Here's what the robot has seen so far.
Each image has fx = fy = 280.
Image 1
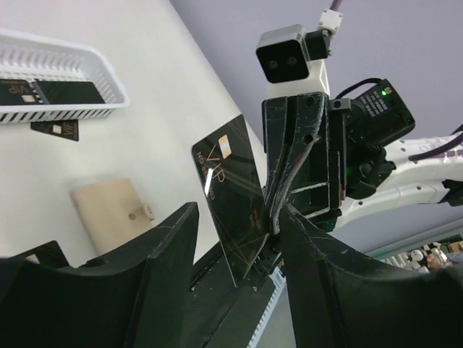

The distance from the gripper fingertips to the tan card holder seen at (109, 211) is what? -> 23.1cm
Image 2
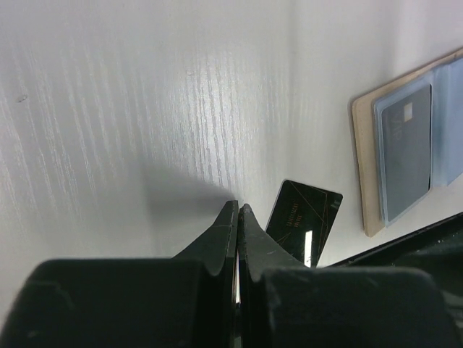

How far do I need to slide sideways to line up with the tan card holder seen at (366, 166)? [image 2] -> right: 8.4cm
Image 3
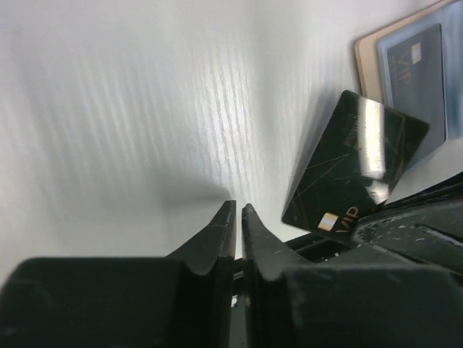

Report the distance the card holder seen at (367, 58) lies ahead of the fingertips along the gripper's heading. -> 7.7cm
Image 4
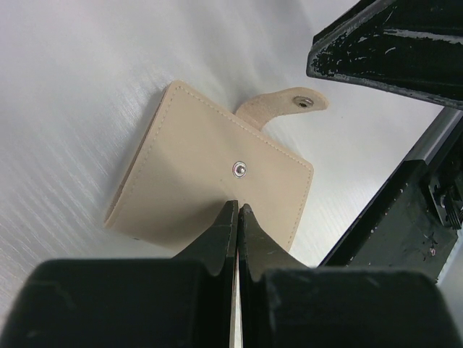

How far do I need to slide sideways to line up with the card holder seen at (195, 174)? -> left: 2.0cm
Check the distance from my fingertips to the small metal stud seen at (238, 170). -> 2.2cm
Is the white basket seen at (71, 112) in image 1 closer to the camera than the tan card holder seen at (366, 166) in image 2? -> no
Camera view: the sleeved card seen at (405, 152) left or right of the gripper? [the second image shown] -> right
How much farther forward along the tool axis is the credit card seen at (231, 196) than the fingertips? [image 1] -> 0.8cm
